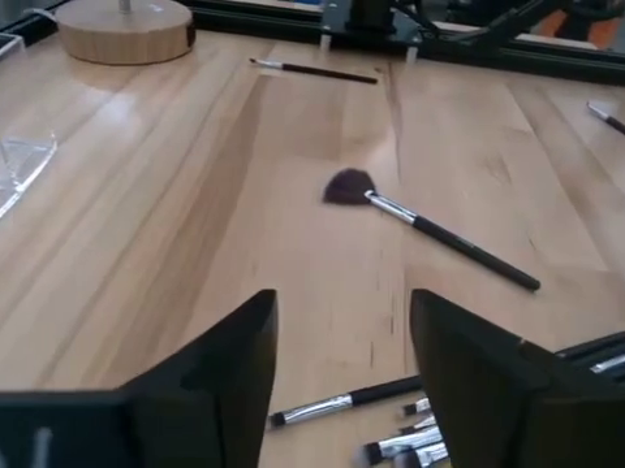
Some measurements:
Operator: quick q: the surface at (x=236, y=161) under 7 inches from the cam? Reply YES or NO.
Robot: NO
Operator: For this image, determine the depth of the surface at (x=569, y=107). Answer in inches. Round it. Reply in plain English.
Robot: Its depth is about 18 inches.
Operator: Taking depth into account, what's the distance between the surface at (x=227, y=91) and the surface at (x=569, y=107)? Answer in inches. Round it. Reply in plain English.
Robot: Estimated: 14 inches.
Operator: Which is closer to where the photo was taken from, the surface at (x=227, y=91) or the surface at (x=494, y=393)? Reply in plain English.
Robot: It looks like the surface at (x=494, y=393) is nearer.
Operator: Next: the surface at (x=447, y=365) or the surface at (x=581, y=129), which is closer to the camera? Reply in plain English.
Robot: It looks like the surface at (x=447, y=365) is nearer.
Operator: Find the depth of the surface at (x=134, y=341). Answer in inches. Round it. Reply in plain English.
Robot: The surface at (x=134, y=341) sits about 8 inches away.
